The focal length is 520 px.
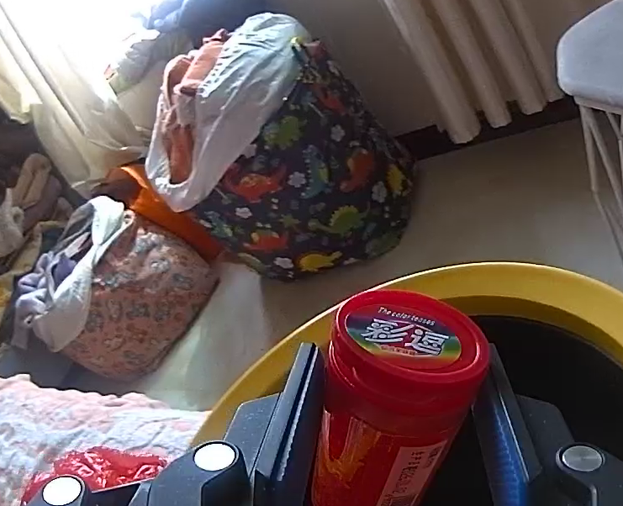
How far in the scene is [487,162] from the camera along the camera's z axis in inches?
49.23

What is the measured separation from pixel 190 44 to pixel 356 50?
0.557 metres

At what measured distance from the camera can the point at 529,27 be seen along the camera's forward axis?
0.972 m

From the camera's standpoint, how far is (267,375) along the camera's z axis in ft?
0.964

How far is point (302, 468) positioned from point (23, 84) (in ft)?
6.740

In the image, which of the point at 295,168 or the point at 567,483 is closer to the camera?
the point at 567,483

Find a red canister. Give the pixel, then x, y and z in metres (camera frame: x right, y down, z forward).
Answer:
(393, 421), at (0.017, 0.036, 0.104)

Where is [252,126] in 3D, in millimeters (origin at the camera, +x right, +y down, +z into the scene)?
(-125, -256, 1034)

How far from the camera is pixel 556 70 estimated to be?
1021 mm

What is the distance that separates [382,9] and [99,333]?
1.141 m

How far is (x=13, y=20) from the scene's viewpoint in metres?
1.413

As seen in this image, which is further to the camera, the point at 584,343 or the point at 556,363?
the point at 556,363

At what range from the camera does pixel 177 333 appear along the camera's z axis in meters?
1.508

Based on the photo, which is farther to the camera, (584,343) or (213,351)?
(213,351)

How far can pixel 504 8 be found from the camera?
0.966m

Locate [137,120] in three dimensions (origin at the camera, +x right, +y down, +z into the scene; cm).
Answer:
(-64.0, -46.4, 175.2)

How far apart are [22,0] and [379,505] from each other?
1.860 m

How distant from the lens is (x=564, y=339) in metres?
0.216
